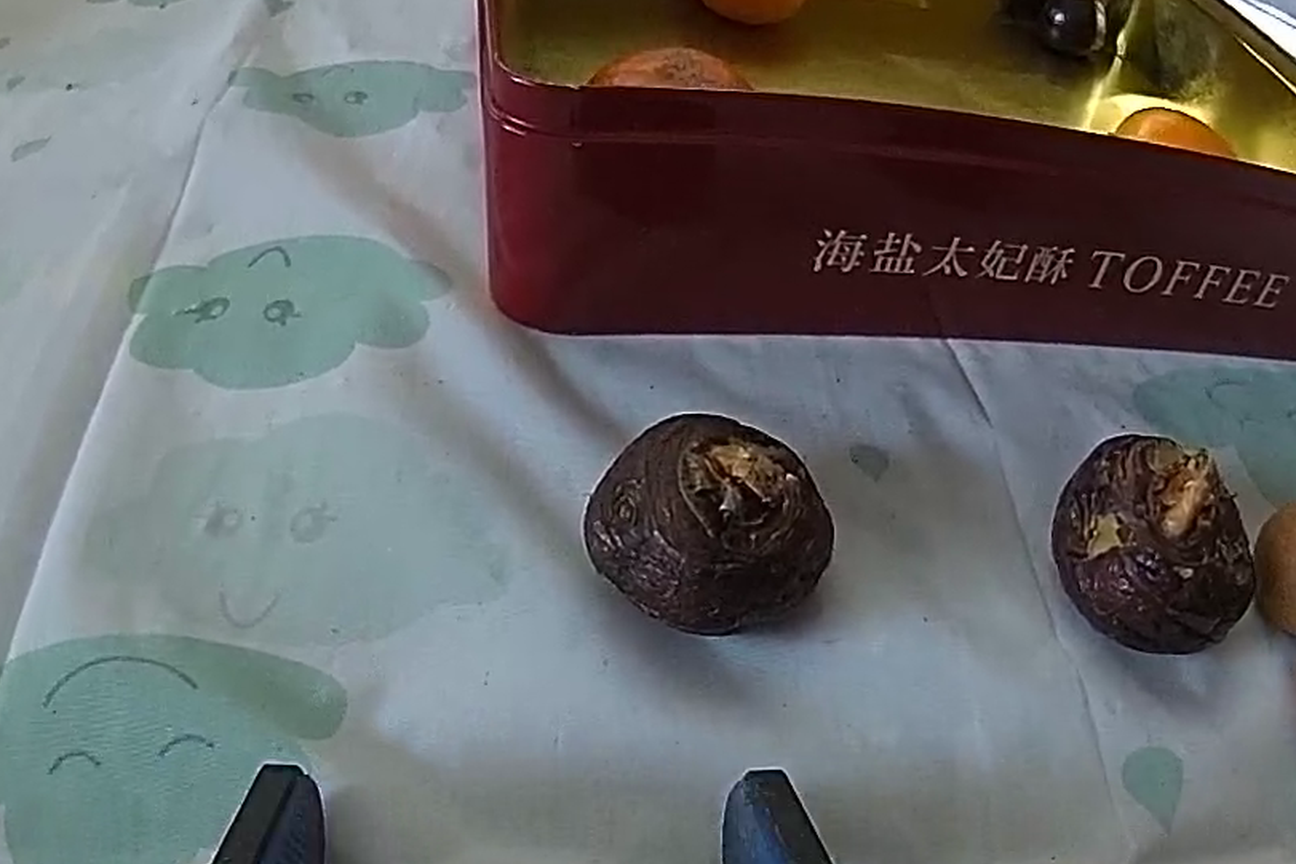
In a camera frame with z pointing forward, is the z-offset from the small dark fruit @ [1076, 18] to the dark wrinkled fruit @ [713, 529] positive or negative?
negative
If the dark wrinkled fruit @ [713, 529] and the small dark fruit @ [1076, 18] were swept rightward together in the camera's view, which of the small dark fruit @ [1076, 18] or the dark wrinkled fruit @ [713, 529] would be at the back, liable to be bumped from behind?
the dark wrinkled fruit
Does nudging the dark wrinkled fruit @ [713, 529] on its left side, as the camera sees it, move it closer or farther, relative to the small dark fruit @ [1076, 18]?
closer
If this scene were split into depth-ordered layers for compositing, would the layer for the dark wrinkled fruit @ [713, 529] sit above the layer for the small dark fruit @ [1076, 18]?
yes
